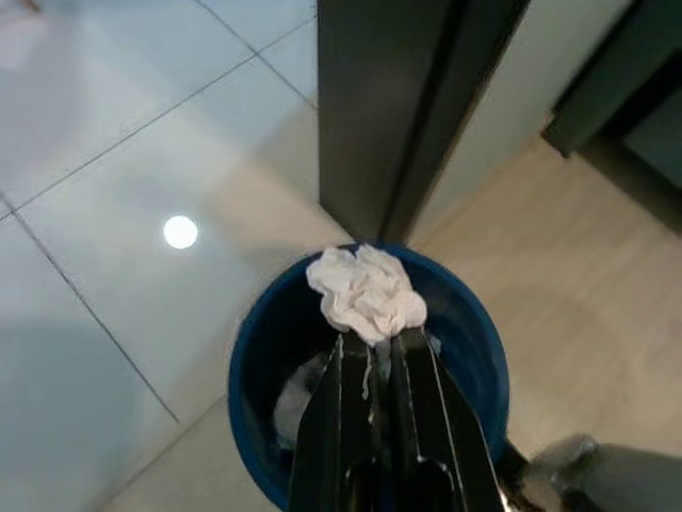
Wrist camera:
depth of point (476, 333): 43 centimeters
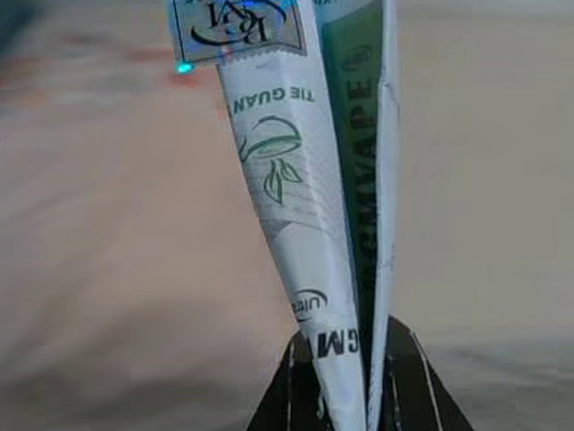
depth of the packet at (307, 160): 8 centimeters
